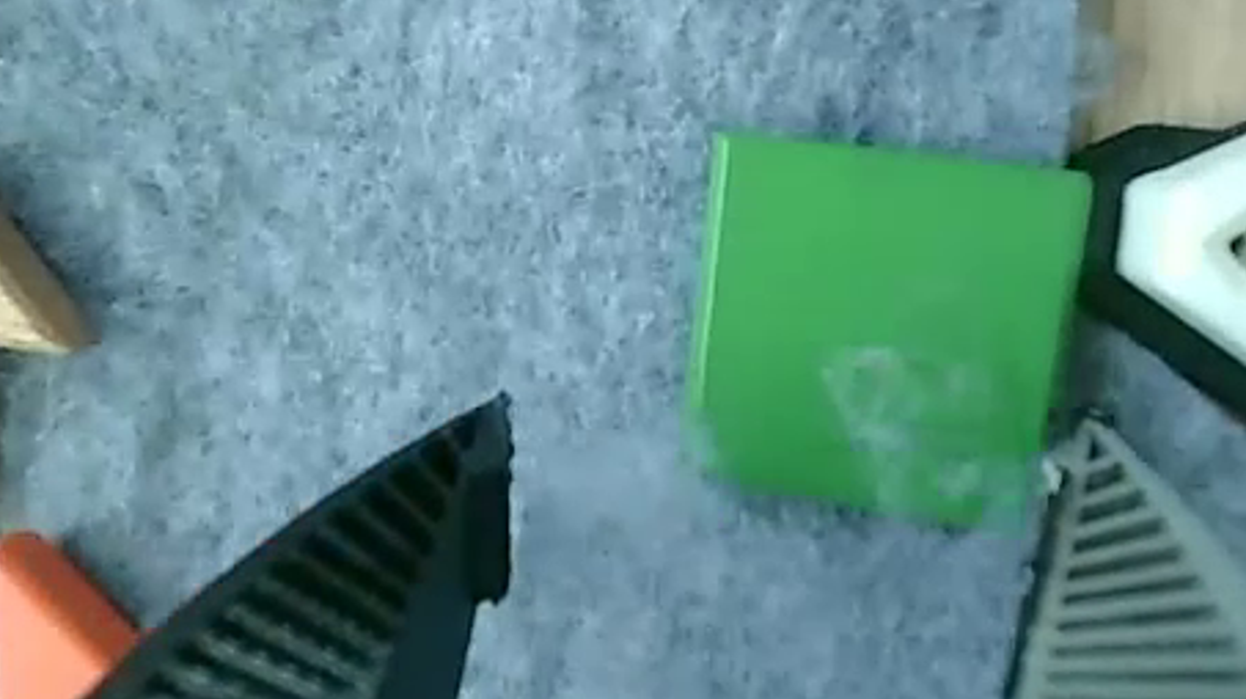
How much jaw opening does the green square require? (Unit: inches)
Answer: Maybe 1.3 inches.
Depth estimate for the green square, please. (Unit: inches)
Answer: About 4.6 inches.
